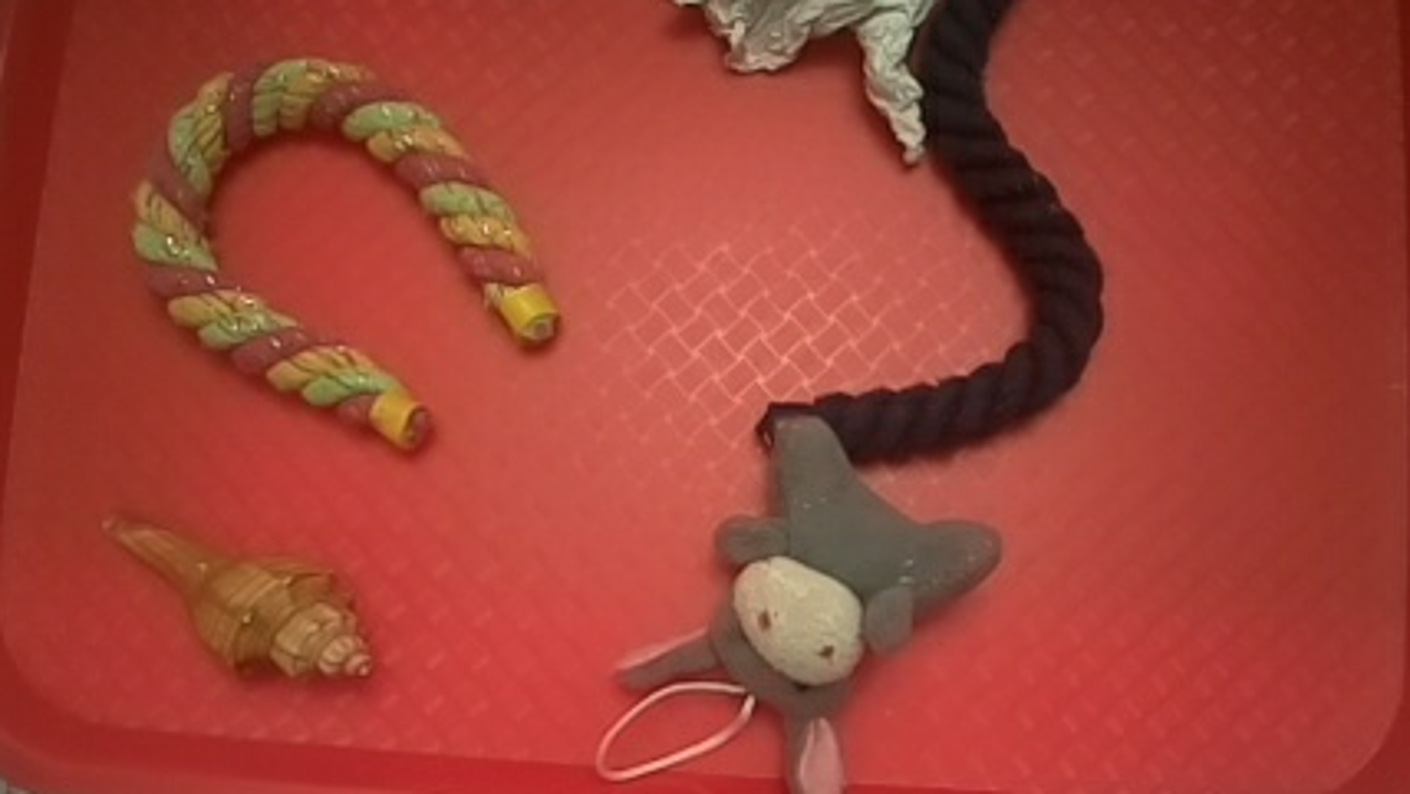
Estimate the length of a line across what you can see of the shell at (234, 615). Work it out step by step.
Actual size ≈ 2.7 cm
Endpoints: (221, 668), (248, 559)
Size in the image = sqrt((248 - 221)^2 + (668 - 559)^2) = 112 px
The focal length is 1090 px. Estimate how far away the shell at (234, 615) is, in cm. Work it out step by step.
Depth = focal length * actual size / size in the image = 1090 * 2.7 / 112 = 26.3 cm
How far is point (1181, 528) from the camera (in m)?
0.28
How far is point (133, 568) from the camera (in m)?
0.28
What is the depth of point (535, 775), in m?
0.27
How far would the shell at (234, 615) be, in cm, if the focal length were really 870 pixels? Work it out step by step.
Depth = focal length * actual size / size in the image = 870 * 2.7 / 112 = 21.0 cm
